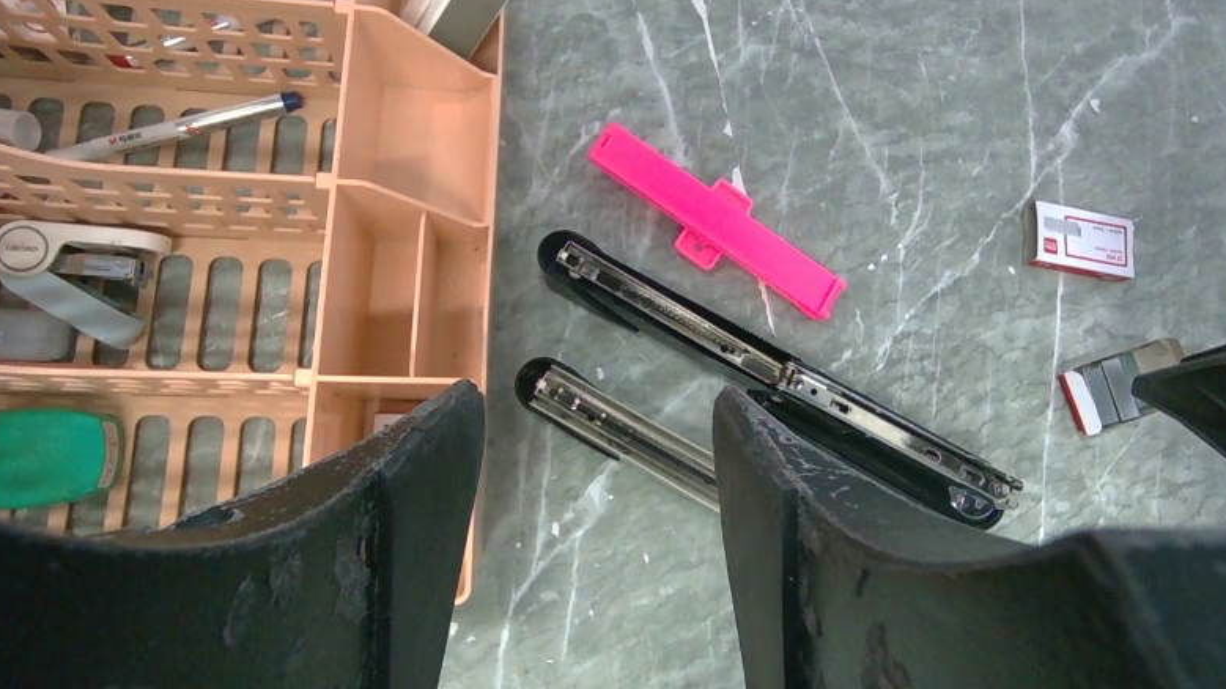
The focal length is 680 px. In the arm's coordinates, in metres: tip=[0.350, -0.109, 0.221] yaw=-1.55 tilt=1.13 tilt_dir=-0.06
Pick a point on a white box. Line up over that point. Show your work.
White box: at (1078, 241)
Spot straight below the gripper: (545, 445)
Offset right in the picture ≈ 0.320 m
Offset up in the picture ≈ 0.127 m
Picture right, in the arm's axes = (cos(yaw), sin(yaw)) = (cos(-1.55), sin(-1.55)) = (0.021, -1.000)
Picture up, in the arm's axes = (-sin(yaw), cos(yaw)) = (1.000, 0.021)
Move = offset right × picture right + offset up × picture up = 0.320 × (0.021, -1.000) + 0.127 × (1.000, 0.021) = (0.134, -0.317) m
Goal = tip + move = (0.350, -0.109) + (0.134, -0.317) = (0.484, -0.426) m
Distance to move = √(0.134² + (-0.317)²) = 0.344 m
Lined up before the move (within 0.02 m)? 0.344 ≥ 0.02, so no
